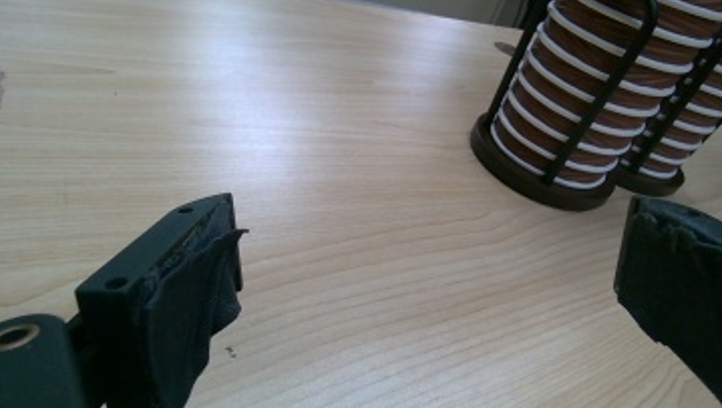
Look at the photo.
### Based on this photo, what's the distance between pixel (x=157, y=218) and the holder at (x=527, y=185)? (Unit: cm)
21.1

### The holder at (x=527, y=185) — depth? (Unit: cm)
27.4

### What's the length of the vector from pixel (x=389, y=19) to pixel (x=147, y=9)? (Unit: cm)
24.7

